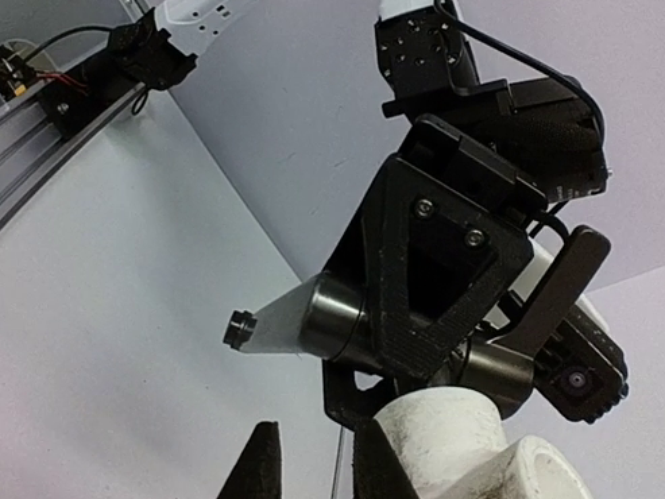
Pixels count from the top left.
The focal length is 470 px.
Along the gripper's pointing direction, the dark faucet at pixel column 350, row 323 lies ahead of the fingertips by 4.4cm.
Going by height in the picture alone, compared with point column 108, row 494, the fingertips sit higher.
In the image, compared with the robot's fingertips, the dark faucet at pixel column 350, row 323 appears higher.
